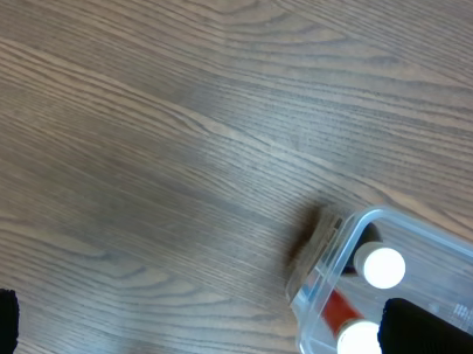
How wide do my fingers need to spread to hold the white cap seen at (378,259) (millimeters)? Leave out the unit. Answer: 36
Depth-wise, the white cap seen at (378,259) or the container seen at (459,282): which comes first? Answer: white cap
